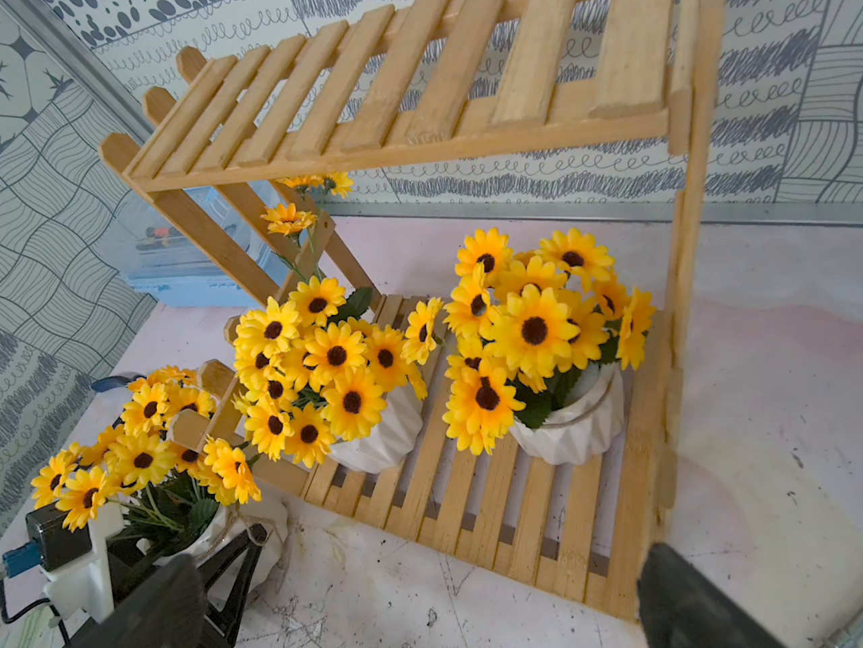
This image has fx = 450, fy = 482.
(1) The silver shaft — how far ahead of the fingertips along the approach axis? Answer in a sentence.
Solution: It's 81 mm.
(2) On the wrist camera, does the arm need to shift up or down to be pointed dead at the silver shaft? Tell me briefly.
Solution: Down in the wrist-cam view.
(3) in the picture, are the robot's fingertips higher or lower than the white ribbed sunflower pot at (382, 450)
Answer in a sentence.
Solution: The robot's fingertips are lower in the picture.
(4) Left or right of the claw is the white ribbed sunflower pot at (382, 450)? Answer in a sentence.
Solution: It's left for the white ribbed sunflower pot at (382, 450).
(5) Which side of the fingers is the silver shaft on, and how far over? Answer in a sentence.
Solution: My estimate is 225 mm right.
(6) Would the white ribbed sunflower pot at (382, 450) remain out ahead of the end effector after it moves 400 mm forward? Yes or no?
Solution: no
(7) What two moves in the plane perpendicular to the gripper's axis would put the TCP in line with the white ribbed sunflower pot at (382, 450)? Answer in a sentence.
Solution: Aligning the claw with the white ribbed sunflower pot at (382, 450) in the gripper's frame takes 28 mm left and 162 mm down.
